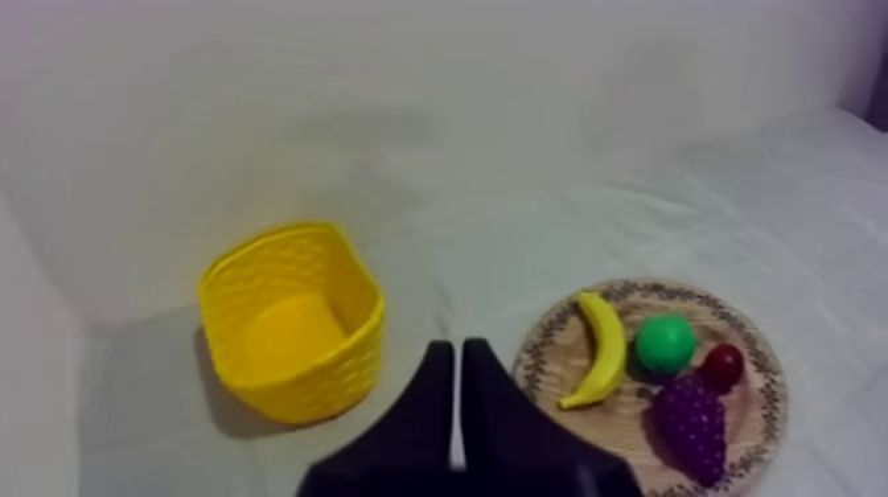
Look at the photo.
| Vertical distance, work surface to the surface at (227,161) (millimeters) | 199 |
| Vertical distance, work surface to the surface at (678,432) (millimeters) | 40 |
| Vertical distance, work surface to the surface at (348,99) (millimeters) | 232 |
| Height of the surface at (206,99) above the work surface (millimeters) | 289 |
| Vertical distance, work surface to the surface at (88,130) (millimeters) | 307 |
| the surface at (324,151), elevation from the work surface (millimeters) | 170 |
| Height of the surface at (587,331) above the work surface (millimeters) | 0 |
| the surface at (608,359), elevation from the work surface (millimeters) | 35 |
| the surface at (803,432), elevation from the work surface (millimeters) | 0 |
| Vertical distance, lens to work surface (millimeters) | 483 |
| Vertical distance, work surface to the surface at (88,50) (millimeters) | 402 |
